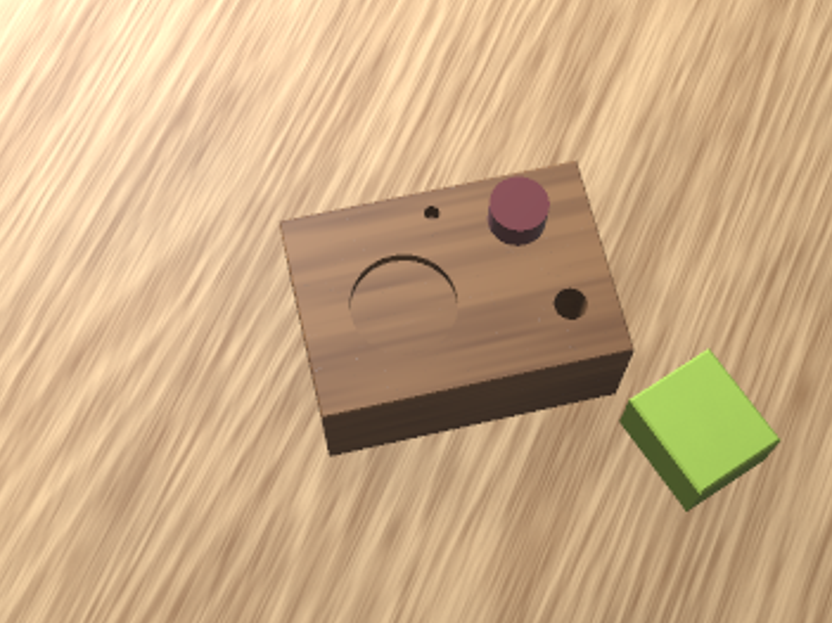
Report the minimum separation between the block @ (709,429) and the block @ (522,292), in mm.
8 mm
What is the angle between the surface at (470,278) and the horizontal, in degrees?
0°
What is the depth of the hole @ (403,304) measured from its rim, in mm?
4 mm
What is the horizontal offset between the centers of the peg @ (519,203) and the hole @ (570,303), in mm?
31 mm
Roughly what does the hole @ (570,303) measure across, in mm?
10 mm
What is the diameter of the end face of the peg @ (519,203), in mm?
18 mm
